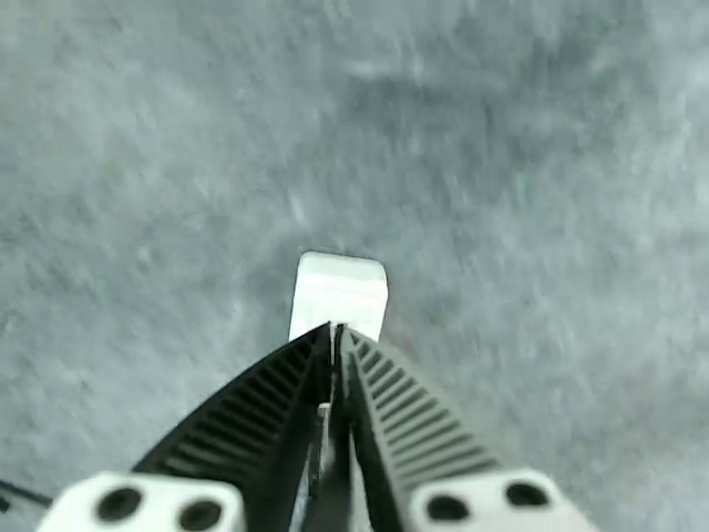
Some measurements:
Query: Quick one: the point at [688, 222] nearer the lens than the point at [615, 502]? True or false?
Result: True
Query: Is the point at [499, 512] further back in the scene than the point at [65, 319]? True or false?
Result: False
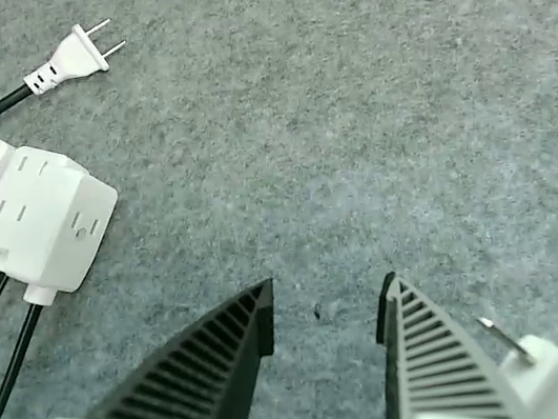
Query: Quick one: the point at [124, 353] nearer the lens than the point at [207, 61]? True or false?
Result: True
